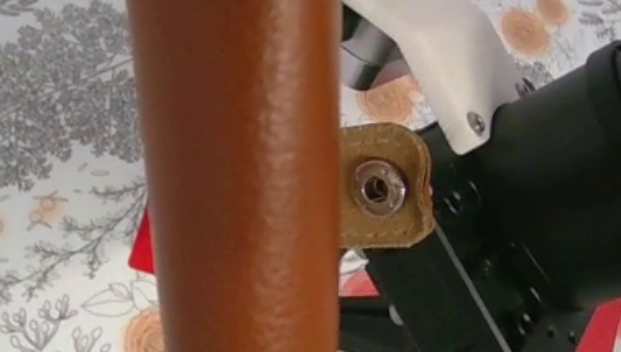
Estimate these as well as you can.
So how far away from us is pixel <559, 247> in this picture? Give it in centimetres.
About 17.2 centimetres from the camera.
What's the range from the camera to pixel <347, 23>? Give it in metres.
Estimated at 0.188 metres.
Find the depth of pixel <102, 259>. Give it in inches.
The depth is 14.1 inches.
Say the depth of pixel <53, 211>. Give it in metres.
Around 0.358 metres.
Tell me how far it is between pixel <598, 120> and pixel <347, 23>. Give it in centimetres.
About 6.6 centimetres, straight-line.
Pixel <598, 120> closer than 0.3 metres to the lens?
yes
